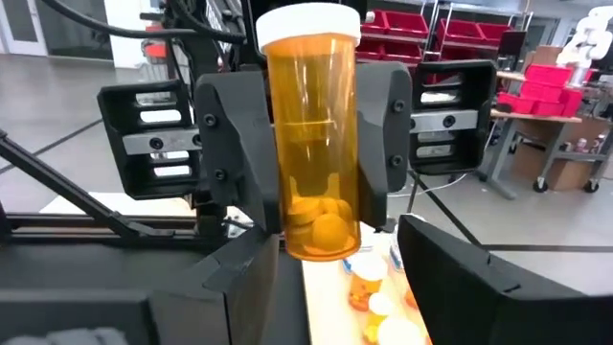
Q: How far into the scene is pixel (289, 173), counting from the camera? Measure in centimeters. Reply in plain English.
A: From the viewpoint of this photo, pixel (289, 173) is 9.1cm away.
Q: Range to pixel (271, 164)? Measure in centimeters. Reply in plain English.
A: In this image, the depth of pixel (271, 164) is roughly 9.2cm.
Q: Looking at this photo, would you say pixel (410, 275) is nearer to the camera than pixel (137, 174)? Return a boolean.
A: true
